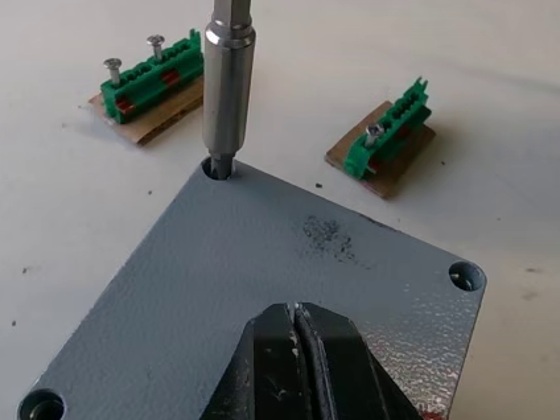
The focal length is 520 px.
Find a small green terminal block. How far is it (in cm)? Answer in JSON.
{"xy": [383, 138], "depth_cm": 19.1}
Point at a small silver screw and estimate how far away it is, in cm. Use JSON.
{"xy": [155, 41], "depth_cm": 19.5}
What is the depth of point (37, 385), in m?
0.097
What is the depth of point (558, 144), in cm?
21.8
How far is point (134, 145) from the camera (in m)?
0.201
